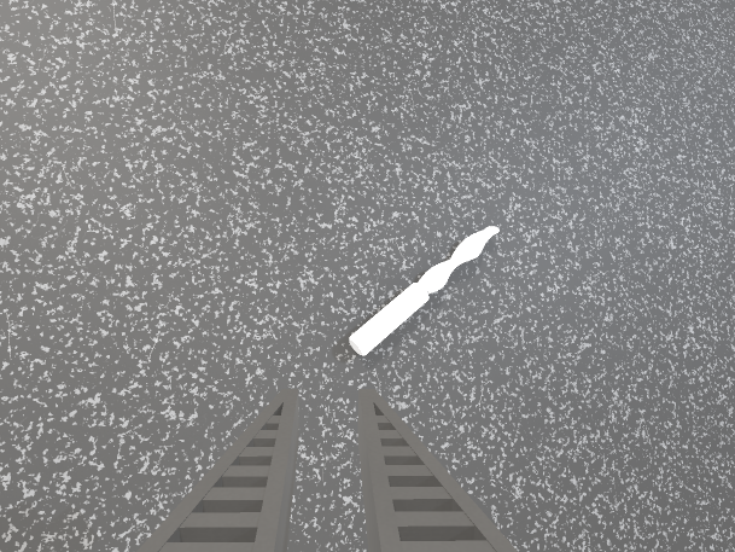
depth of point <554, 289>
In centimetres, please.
Its depth is about 25.1 centimetres.
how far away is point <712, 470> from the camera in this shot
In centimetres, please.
About 26.0 centimetres.
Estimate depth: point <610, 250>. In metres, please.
0.269 metres from the camera.
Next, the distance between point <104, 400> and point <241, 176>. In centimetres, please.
Best guess: 11.1 centimetres.
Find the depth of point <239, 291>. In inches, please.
About 7.7 inches from the camera.
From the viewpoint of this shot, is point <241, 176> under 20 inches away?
Yes
